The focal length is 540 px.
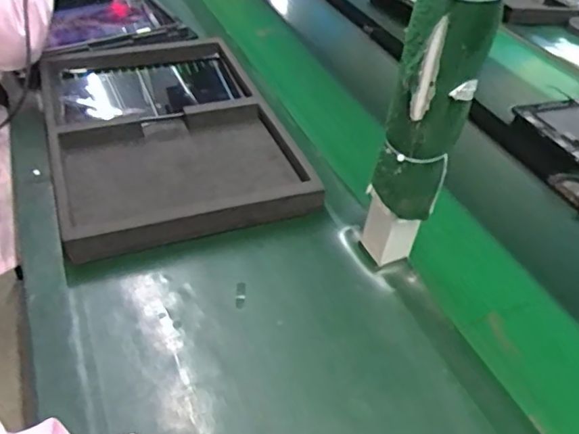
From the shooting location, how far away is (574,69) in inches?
52.08

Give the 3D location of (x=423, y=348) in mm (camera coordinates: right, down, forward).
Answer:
(128, 127, 516)

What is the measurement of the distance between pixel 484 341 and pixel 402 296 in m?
0.09

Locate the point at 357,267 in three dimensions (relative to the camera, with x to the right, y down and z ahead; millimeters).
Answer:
(75, 55, 590)

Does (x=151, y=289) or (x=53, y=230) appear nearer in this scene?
(x=151, y=289)

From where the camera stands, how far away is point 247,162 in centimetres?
69.4

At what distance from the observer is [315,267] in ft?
1.93

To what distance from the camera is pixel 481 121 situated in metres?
0.90

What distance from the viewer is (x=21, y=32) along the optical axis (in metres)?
0.71

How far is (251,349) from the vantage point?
1.670ft

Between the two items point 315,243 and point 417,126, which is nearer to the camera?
point 417,126

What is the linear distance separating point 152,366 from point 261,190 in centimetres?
23.3

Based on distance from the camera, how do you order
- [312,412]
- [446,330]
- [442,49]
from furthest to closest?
[446,330] → [312,412] → [442,49]

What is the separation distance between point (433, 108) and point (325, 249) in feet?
0.72

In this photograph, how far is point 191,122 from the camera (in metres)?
0.75

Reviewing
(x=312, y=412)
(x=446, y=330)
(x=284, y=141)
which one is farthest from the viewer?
(x=284, y=141)

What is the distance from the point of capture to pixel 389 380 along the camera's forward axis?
0.49 m

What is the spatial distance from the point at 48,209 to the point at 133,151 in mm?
135

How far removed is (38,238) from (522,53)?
1.21 m

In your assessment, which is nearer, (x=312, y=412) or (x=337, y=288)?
(x=312, y=412)

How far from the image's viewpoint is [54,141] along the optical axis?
68.7 centimetres

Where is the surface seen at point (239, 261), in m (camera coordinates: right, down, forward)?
(-0.056, 0.049, 0.591)

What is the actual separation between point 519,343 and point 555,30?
1.02m
